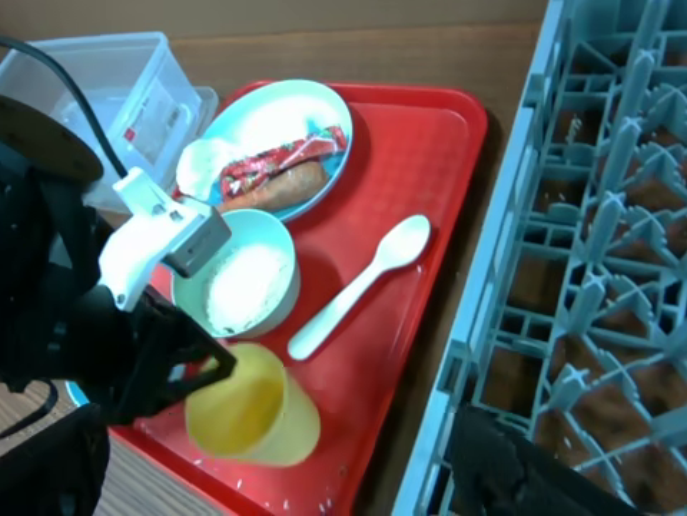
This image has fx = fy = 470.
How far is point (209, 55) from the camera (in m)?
0.64
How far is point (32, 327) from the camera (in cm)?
21.9
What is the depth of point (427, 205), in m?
0.40
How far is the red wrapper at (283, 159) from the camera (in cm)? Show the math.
Actual size ≈ 13.2 cm
Edges: (221, 185), (344, 135)
Apparent size = √((344 - 221)² + (185 - 135)²) = 133 px
Depth = focal length × actual size / apparent size = 470 × 13.2 / 133 = 46.6 cm
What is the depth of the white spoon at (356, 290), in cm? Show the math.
Actual size ≈ 15.8 cm
Edges: (291, 356), (427, 220)
Apparent size = √((427 - 291)² + (356 - 220)²) = 192 px
Depth = focal length × actual size / apparent size = 470 × 15.8 / 192 = 38.7 cm
